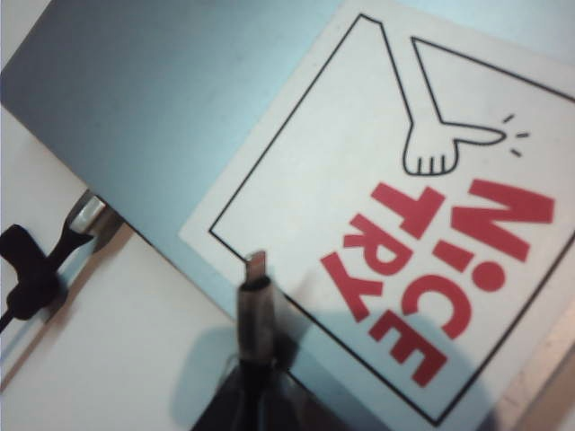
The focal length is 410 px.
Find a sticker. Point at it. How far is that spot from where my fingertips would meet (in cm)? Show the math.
Where the fingertips would meet: pixel (255, 380), depth ≈ 9.5 cm
Sticker: pixel (402, 181), depth ≈ 10.2 cm
Ahead = object depth − fingertip depth = 10.2 − 9.5 = 0.7 cm
Right of the fingertips ≈ 3.6 cm
Down from the fingertips ≈ -4.7 cm
Distance = √(ahead² + right² + down²) = √(0.7² + 3.6² + (-4.7)²) = 6.0 cm
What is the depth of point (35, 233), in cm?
17.7
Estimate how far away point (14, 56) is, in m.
0.179
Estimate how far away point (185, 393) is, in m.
0.131
